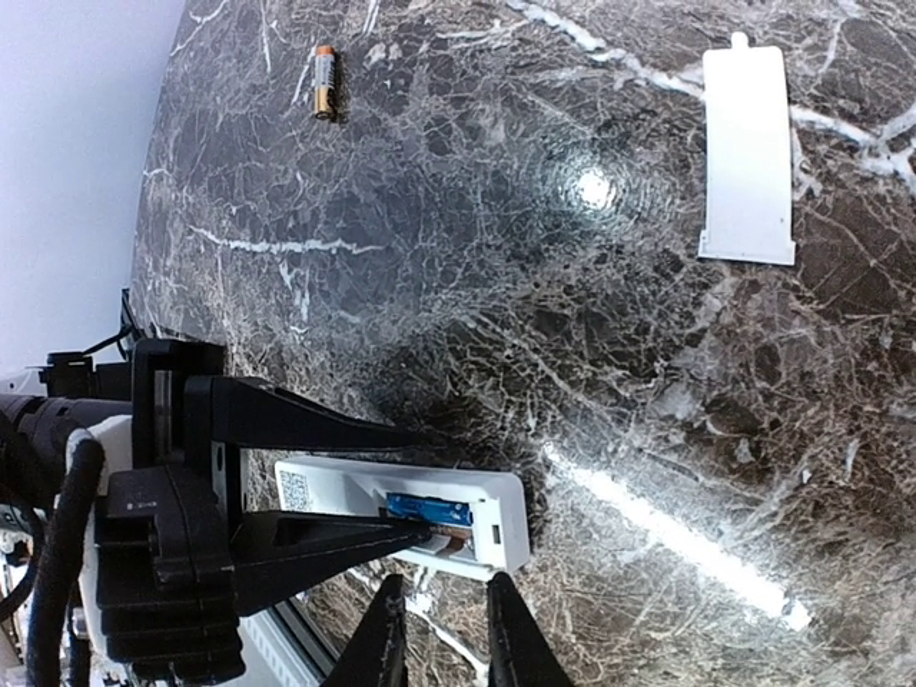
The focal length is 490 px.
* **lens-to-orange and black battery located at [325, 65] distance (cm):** 22.5
